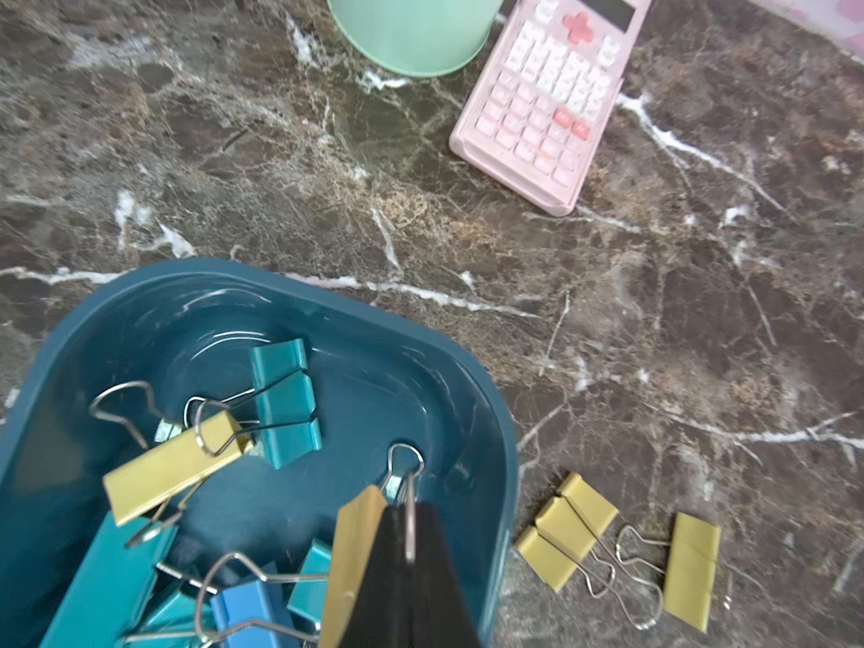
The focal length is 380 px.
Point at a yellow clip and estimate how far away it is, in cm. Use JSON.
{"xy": [172, 467], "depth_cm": 15.5}
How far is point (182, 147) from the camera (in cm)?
19.4
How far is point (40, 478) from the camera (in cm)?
12.4
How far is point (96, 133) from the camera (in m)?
0.19
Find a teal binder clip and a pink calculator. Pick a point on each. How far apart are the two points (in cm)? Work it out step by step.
Teal binder clip: at (108, 593), depth ≈ 14.3 cm
Pink calculator: at (530, 125), depth ≈ 21.8 cm
Offset across the image ≈ 27.4 cm
Depth offset = 21.8 - 14.3 = 7.5 cm
Distance = √(offset across the image² + depth offset²) = √(27.4² + 7.5²) = 28.4 cm
